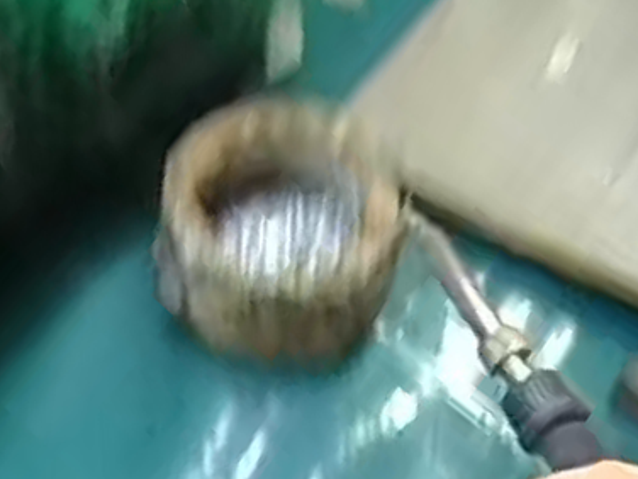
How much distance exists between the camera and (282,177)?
0.446 metres

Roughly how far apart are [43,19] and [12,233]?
8.4 cm

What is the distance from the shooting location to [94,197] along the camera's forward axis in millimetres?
446

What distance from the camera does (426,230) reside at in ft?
1.109

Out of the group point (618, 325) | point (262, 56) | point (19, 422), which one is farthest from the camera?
point (262, 56)

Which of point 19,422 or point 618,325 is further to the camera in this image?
point 618,325

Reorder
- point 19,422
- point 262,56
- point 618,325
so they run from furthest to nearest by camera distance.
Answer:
1. point 262,56
2. point 618,325
3. point 19,422

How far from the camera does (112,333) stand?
41.4cm

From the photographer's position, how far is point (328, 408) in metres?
0.400

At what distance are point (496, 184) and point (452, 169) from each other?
0.70 inches

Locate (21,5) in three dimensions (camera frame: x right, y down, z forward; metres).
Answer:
(-0.096, -0.075, 0.380)

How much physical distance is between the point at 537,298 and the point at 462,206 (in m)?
0.045

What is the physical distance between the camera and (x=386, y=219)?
16.31 inches

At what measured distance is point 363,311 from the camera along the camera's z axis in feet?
1.320

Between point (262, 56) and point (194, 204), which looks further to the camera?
point (262, 56)

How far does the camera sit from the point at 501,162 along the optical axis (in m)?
0.459

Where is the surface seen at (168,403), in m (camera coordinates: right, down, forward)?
(-0.052, 0.056, 0.399)

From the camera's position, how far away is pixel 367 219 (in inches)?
16.63

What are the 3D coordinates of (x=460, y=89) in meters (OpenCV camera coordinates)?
(0.057, -0.060, 0.484)

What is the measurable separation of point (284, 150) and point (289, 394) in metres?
0.091

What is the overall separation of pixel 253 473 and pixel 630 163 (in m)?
0.192

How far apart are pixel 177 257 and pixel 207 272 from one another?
0.053ft
